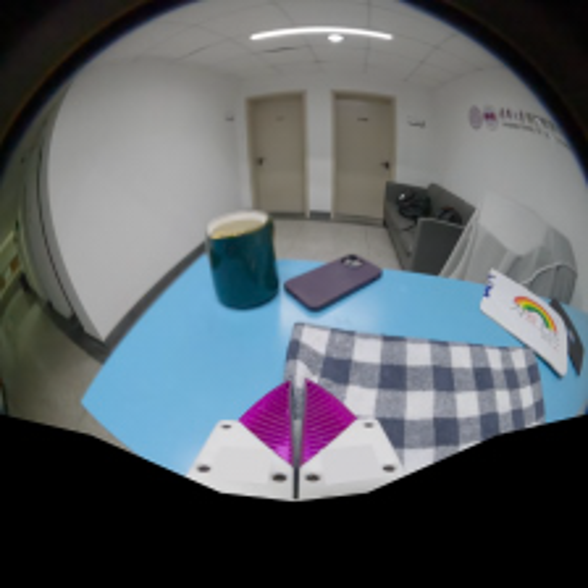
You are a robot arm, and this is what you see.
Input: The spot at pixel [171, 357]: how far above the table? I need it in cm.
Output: ~0.0 centimeters
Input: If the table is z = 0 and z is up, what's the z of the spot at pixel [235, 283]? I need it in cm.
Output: ~4.8 centimeters
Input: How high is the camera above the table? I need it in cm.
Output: ~21.3 centimeters
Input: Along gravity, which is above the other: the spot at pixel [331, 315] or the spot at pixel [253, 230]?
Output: The spot at pixel [253, 230]
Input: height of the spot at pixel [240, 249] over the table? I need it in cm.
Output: ~9.6 centimeters
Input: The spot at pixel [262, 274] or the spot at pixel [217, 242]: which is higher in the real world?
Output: The spot at pixel [217, 242]
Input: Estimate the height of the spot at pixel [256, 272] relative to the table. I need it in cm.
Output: ~5.9 centimeters
